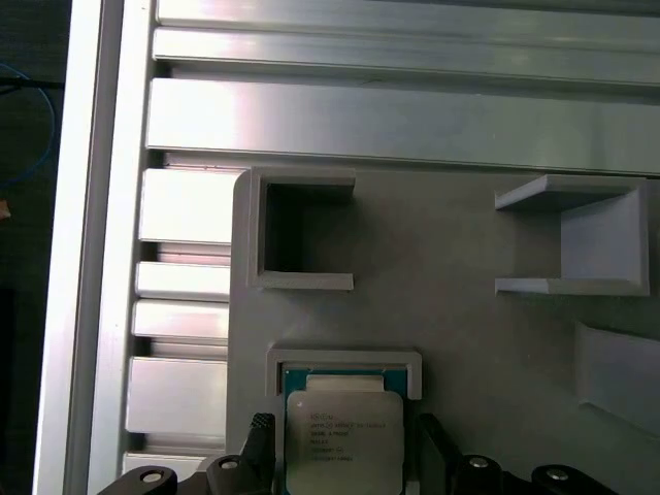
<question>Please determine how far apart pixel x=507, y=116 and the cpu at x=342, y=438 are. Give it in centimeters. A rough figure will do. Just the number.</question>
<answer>15</answer>
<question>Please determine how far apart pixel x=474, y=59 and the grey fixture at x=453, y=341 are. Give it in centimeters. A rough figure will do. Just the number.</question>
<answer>12</answer>
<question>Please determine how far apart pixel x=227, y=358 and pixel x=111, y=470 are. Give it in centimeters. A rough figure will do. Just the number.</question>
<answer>7</answer>
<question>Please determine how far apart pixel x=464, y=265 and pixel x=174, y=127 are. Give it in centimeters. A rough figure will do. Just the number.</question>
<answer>14</answer>
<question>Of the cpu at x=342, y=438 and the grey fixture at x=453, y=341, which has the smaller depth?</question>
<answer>cpu</answer>
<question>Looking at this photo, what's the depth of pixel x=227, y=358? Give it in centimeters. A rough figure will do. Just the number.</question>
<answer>16</answer>
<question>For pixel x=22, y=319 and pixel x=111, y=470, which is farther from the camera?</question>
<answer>pixel x=22, y=319</answer>
